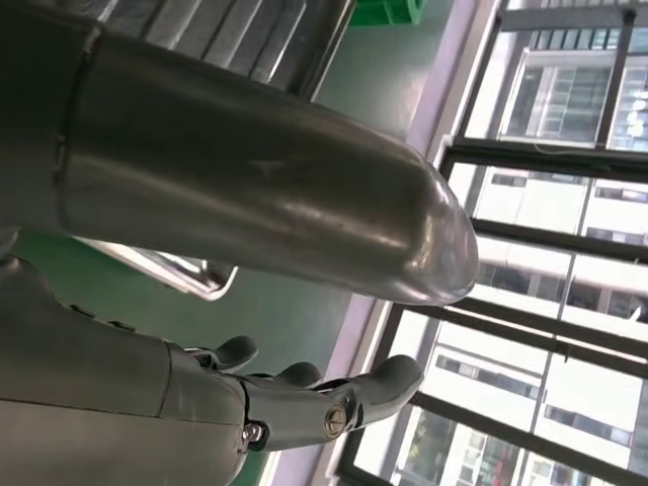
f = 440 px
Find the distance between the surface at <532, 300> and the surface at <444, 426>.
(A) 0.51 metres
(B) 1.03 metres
(B) 1.03 metres
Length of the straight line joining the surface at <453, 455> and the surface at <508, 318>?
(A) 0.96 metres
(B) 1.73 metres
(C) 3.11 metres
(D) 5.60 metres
(A) 0.96 metres
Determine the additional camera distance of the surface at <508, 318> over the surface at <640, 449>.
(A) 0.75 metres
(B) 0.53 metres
(B) 0.53 metres
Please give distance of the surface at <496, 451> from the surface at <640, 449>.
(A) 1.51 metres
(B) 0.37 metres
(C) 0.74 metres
(C) 0.74 metres
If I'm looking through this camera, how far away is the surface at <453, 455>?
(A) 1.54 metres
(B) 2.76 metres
(B) 2.76 metres
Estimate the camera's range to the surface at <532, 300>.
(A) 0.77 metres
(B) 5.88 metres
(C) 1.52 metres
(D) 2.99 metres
(D) 2.99 metres
